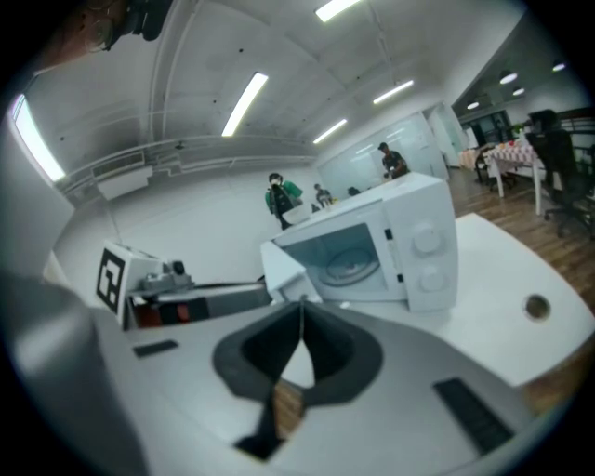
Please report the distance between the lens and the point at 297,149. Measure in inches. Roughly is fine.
192in
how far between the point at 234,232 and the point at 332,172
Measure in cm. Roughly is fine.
430cm
